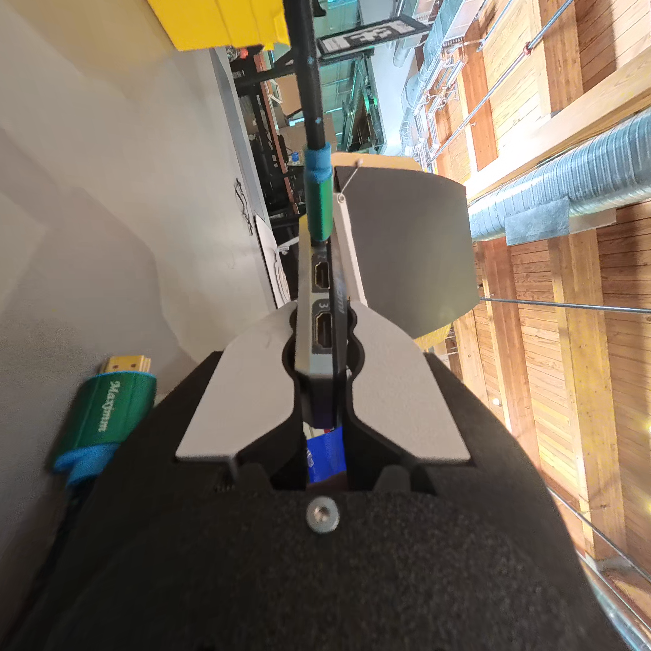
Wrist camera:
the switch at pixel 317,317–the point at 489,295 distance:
4.62 meters
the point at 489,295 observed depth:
4.02 meters
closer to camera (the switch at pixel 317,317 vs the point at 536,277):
the switch at pixel 317,317
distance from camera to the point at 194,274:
0.18 meters
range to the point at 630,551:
3.12 meters
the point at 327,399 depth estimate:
0.09 meters
